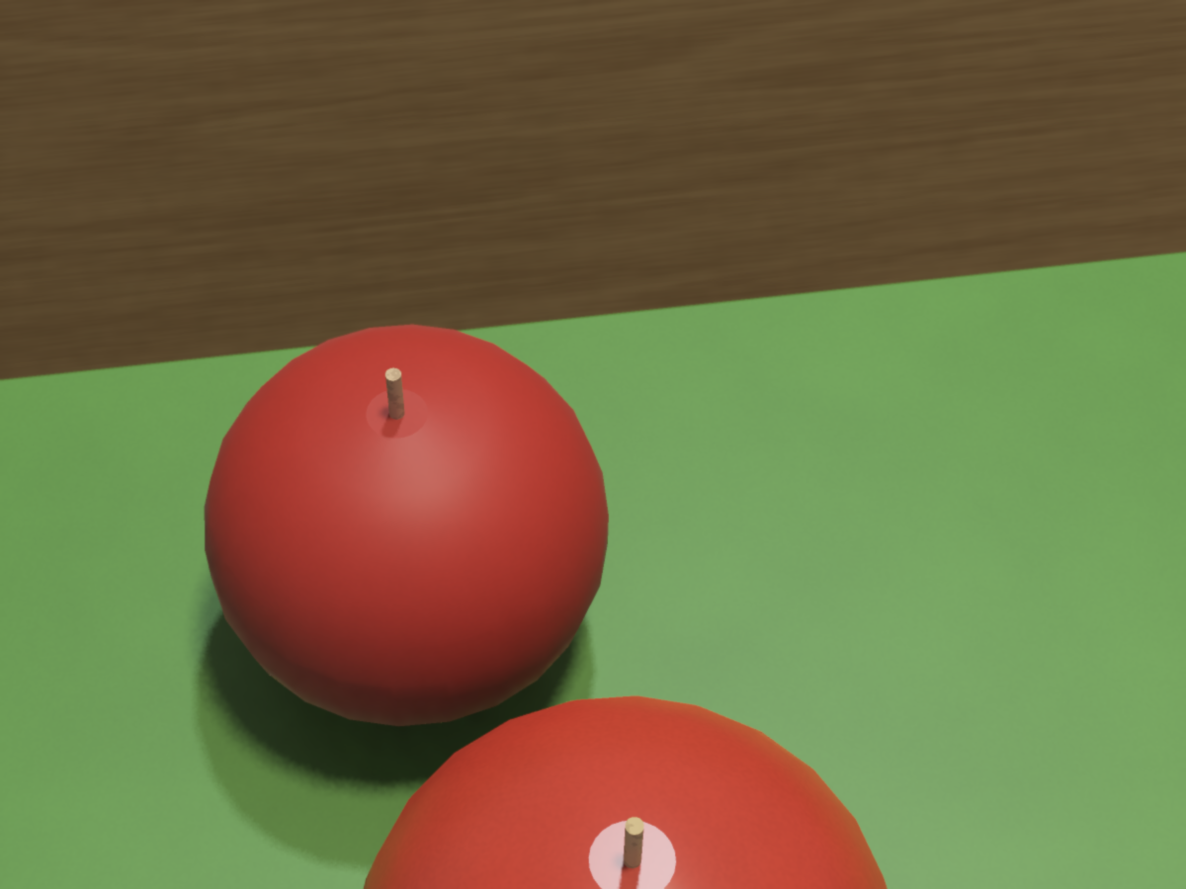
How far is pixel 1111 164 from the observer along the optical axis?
0.756 metres

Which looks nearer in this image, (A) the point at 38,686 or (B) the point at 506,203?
(A) the point at 38,686

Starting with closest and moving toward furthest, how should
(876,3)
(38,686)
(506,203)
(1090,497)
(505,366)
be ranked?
(505,366) < (38,686) < (1090,497) < (876,3) < (506,203)

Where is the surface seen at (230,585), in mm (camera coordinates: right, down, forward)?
(-59, 23, 357)

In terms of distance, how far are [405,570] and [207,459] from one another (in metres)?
0.094

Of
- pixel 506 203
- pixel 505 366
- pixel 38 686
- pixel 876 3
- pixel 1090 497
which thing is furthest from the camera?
pixel 506 203

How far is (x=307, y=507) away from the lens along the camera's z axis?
34.5 cm

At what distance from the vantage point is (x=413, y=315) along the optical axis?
764mm

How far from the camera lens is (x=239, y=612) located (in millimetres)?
358

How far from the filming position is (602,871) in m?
0.291

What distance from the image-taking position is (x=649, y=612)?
0.403 m

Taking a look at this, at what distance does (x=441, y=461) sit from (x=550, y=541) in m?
0.023

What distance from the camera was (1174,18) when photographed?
2.305ft

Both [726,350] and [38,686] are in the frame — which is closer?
[38,686]

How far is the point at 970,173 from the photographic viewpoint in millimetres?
748

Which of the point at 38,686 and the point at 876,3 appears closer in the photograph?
the point at 38,686

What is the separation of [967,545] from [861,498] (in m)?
0.022

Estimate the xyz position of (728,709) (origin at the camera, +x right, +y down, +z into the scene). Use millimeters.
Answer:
(24, 48, 392)

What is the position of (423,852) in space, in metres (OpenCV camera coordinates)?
(-0.024, 0.057, 0.304)

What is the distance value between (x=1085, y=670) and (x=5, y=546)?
202 mm

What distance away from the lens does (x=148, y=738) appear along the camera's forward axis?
38.6 centimetres

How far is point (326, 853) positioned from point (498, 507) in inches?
2.87

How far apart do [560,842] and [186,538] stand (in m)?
0.142
